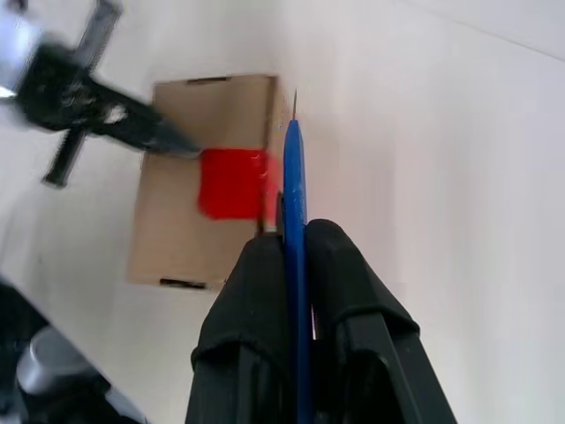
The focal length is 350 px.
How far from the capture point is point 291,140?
10.9cm

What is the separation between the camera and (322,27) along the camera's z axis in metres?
0.308

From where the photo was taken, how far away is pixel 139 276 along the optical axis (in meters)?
0.231

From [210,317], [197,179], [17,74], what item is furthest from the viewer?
[197,179]

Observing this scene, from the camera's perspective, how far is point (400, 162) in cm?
27.0

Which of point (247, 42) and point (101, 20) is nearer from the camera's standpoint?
point (101, 20)

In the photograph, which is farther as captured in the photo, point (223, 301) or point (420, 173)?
point (420, 173)

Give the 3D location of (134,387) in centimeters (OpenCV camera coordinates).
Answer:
(-12.3, 15.4, 29.8)

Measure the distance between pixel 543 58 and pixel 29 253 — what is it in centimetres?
49.0

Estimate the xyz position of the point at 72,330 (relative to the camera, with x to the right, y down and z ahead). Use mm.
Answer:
(-194, 115, 328)

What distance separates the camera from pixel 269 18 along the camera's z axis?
325 mm

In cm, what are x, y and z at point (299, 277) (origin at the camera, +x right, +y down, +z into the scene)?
(0.5, 1.5, 7.5)

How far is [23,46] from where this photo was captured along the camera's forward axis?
17.3 centimetres

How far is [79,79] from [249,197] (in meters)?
0.117

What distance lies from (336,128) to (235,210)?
4.84 inches

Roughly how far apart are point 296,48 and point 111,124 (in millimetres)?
179

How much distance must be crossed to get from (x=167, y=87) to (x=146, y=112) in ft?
0.143

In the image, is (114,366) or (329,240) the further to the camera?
(114,366)

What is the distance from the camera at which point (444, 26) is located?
0.281 metres

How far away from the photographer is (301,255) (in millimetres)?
79

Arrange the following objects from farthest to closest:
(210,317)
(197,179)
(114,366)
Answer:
(114,366) → (197,179) → (210,317)

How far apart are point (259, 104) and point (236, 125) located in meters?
0.021

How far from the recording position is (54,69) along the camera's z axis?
18.5 centimetres
